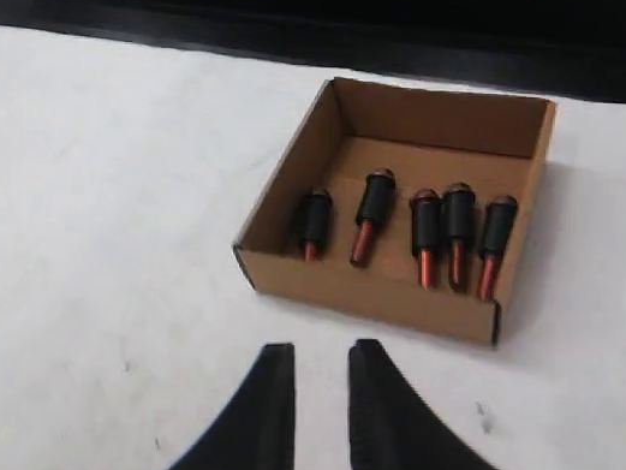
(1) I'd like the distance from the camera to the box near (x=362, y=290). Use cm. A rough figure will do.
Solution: about 32 cm
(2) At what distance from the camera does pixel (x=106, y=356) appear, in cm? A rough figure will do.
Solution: about 36 cm
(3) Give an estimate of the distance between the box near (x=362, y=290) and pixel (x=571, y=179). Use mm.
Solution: about 165 mm
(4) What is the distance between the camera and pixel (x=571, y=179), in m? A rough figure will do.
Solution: about 0.38 m
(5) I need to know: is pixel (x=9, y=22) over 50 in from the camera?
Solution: no
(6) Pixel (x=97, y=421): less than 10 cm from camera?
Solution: no
